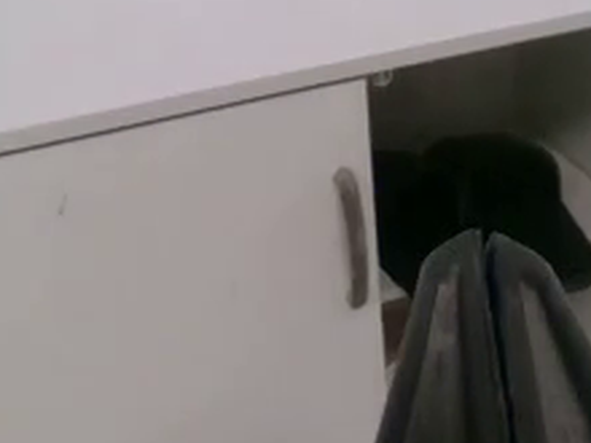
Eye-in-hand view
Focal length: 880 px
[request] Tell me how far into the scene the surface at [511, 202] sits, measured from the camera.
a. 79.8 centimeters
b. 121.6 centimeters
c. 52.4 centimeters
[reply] a
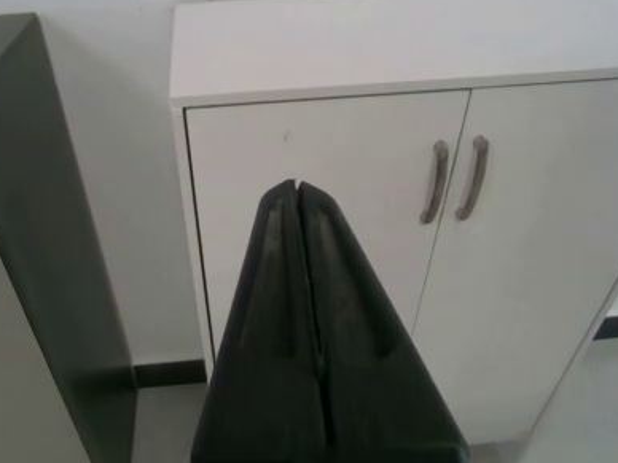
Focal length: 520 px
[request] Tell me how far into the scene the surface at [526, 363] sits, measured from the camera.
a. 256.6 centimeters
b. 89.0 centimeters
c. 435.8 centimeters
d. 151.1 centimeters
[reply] b
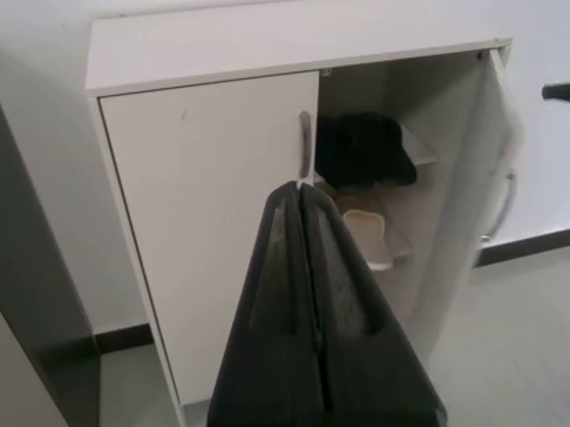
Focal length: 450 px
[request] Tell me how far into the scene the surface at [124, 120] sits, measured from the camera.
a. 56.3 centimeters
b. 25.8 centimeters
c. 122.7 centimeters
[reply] a
